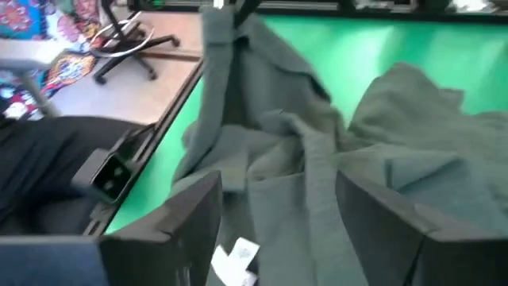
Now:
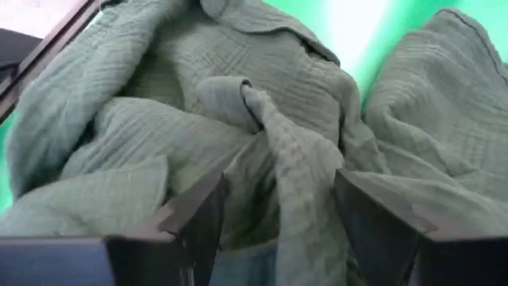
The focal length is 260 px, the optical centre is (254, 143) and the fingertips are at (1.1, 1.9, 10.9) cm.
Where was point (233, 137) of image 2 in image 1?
[277, 139]
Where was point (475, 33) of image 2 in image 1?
[418, 73]
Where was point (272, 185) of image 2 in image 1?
[301, 154]
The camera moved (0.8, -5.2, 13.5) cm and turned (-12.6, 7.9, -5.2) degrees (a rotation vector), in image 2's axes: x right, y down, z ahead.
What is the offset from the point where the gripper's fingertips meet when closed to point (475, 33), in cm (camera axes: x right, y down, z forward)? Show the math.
Match in image 1: (418, 73)
Lens distortion: small
Without the rotation = (418, 73) rotated by (12.6, -7.9, 5.2) degrees = (390, 29)
Shift in x = 390 - 475 = -85 px
Pixels from centre = 390 - 254 = 136 px
Depth = (focal length * move right - pixels from centre * move ahead) / shift = (260 * 0.8 - 136 * 13.5) / (-85) = (208 - 1836) / (-85) = -1628 / (-85) = 19.2 cm
Right of the camera ~ 16.6 cm
Down from the camera ~ -8.2 cm
Offset = (right, down, depth) - fingertips = (16.6, -8.2, 19.2) - (1.1, 1.9, 10.9) = (15.5, -10.1, 8.3) cm
Would the fingertips close on that exact spot? no
